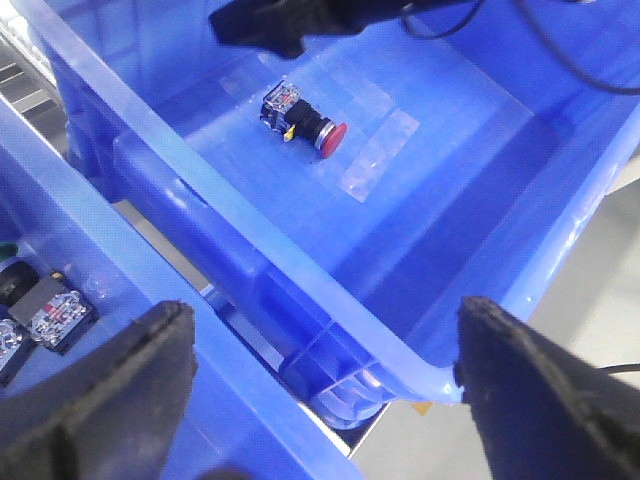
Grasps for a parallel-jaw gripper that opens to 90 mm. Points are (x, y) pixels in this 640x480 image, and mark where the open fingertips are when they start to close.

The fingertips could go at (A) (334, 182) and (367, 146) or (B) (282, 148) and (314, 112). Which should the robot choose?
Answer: B

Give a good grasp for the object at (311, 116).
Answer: [[246, 129], [312, 98]]

